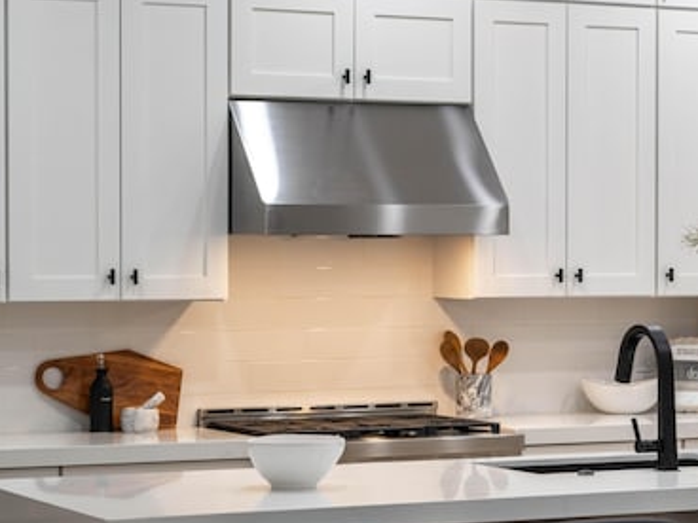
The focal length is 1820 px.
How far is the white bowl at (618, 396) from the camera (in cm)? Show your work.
Opposite edges: (581, 393), (657, 394)
Actual size ≈ 27.6 cm
Size in the image = √((657 - 581)² + (394 - 393)²) = 76 px
Distance from the camera = focal length × actual size / size in the image = 1820 × 27.6 / 76 = 660.9 cm
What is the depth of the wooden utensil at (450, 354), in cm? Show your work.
Opposite edges: (450, 330), (455, 372)
Actual size ≈ 14.9 cm
Size in the image = √((455 - 450)² + (372 - 330)²) = 42 px
Distance from the camera = focal length × actual size / size in the image = 1820 × 14.9 / 42 = 645.7 cm
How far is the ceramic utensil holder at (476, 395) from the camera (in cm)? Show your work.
Opposite edges: (474, 373), (474, 417)
Actual size ≈ 15.5 cm
Size in the image = 417 - 373 = 44 px
Distance from the camera = focal length × actual size / size in the image = 1820 × 15.5 / 44 = 641.1 cm
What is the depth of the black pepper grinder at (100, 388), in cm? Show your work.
Opposite edges: (101, 353), (101, 432)
Actual size ≈ 25.9 cm
Size in the image = 432 - 353 = 79 px
Distance from the camera = focal length × actual size / size in the image = 1820 × 25.9 / 79 = 596.7 cm
